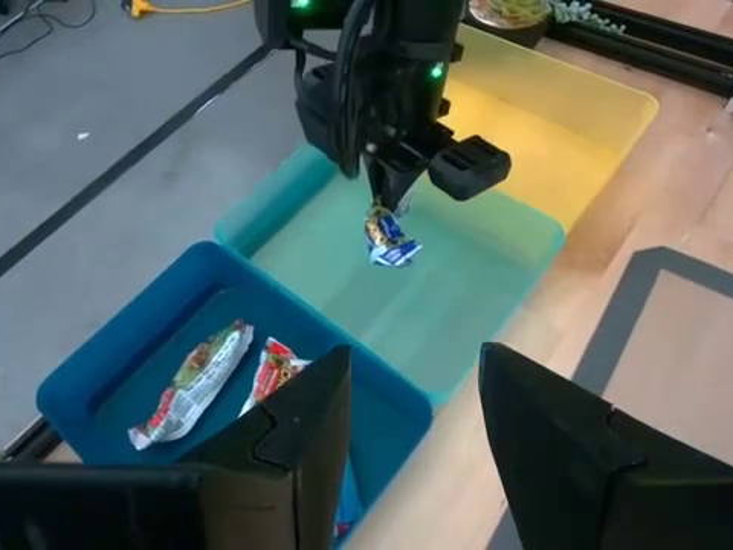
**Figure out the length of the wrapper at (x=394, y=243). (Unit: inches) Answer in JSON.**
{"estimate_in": 2.1}

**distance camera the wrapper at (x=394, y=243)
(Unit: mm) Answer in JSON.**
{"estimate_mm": 434}

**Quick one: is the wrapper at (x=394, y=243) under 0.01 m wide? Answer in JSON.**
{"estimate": false}

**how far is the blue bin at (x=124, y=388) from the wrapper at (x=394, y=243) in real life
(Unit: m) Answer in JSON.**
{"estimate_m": 0.271}

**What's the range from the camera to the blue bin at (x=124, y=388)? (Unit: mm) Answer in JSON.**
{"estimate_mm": 435}

